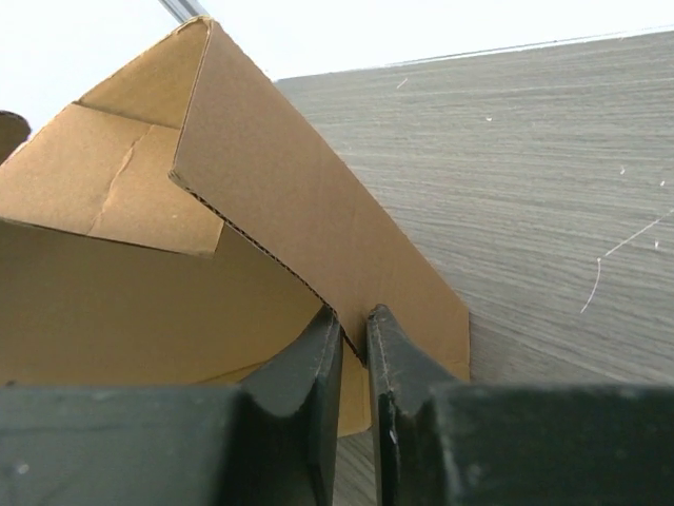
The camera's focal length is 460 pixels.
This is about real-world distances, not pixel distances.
How far does the spot at pixel <221, 193> sit from the spot at pixel <380, 101>? Roughly is fine. Tell me briefly.

Looks like 0.35 metres.

Are the camera and the spot at pixel <262, 150> more than 0.057 metres apart? Answer yes or no.

yes

Find the depth of the spot at pixel <441, 105>. Roughly is fine. Tell me briefly.

0.36 metres or so.

Which is nearer in depth, the spot at pixel <380, 101> or the spot at pixel <329, 268>? Tell me briefly.

The spot at pixel <329, 268>, by the look of it.

Looking at this photo, is the spot at pixel <415, 271> farther from the camera than the spot at pixel <23, 73>? Answer yes or no.

no

Camera-to-spot at pixel <221, 193> range? Roughly is fine. Tell me briefly.

It's roughly 0.11 metres from the lens.

